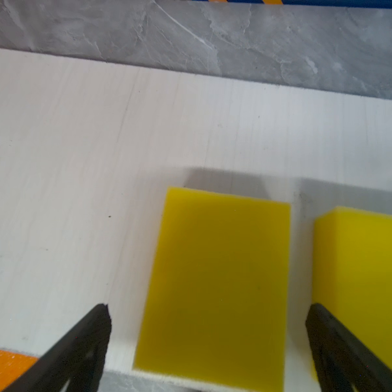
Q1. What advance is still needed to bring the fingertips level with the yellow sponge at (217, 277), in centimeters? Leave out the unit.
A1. 2.0

